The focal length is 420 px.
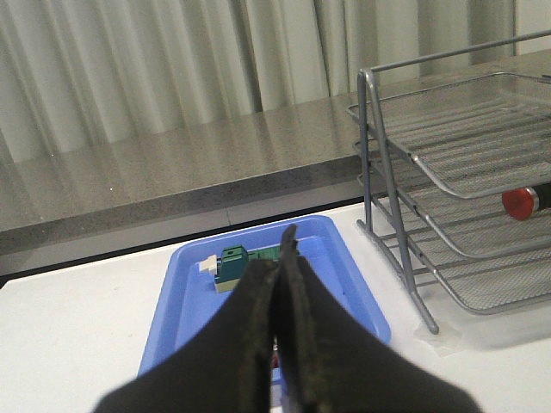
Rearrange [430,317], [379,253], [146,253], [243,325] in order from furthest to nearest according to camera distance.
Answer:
1. [146,253]
2. [379,253]
3. [430,317]
4. [243,325]

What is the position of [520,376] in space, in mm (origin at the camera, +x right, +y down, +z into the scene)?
(221, 171, 384)

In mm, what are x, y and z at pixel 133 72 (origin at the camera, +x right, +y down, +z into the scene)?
(-394, -318, 1175)

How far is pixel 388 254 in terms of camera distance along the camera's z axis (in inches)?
22.56

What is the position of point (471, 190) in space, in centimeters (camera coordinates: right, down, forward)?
(17.9, 0.3, 39.0)

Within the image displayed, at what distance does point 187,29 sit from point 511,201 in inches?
36.00

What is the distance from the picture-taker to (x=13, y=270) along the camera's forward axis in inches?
29.28

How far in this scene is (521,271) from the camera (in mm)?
479

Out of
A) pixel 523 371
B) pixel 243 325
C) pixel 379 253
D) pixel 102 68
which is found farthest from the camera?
pixel 102 68

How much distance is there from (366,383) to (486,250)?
0.505 m

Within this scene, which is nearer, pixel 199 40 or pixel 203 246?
pixel 203 246

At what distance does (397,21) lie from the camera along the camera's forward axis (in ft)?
3.967

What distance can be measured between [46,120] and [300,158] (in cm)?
80.5

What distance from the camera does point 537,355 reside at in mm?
400

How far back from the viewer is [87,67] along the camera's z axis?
45.09 inches

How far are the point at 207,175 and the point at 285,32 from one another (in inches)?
23.06

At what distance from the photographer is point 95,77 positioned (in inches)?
45.67

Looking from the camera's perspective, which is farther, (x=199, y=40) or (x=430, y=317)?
(x=199, y=40)

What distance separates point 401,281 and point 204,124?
84.4cm

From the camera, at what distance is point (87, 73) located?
45.26 inches

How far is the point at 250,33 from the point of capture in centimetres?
117.7

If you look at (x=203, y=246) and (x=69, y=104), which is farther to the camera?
(x=69, y=104)

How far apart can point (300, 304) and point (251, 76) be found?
3.920ft
